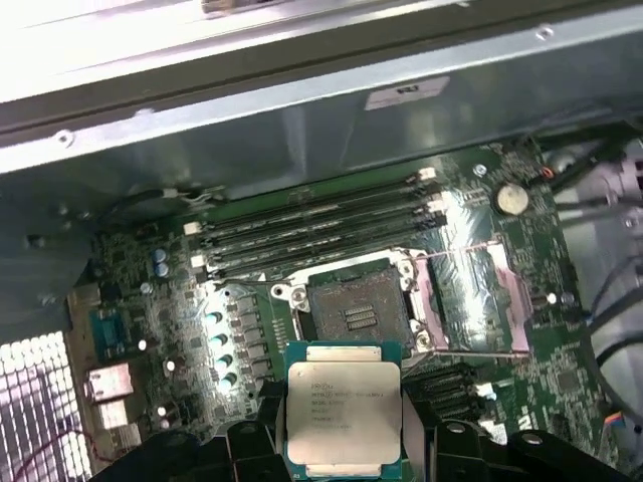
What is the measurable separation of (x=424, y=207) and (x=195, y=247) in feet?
0.477

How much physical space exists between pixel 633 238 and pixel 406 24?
25.8cm

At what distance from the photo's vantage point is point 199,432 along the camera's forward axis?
0.251 metres

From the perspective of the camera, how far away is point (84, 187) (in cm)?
16.4

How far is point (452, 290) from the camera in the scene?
258mm

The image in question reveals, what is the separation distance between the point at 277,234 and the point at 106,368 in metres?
0.126

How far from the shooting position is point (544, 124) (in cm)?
24.9

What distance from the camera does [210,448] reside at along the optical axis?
103 millimetres

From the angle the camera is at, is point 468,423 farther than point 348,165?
No

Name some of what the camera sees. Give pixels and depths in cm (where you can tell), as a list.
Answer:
- case wall (301, 111)
- chip (345, 413): 14.5 cm

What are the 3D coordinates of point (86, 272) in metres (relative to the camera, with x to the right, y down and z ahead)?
(-0.143, 0.016, 0.240)

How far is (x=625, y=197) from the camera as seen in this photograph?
273 millimetres

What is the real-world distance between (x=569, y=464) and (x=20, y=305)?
0.209m

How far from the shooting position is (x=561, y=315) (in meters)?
0.258

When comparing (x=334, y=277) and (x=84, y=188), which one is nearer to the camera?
(x=84, y=188)

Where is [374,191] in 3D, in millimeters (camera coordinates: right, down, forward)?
(34, -35, 257)

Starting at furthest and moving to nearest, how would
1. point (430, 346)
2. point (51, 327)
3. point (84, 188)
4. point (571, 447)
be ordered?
point (430, 346) → point (51, 327) → point (84, 188) → point (571, 447)

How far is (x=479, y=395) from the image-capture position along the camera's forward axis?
0.238 m
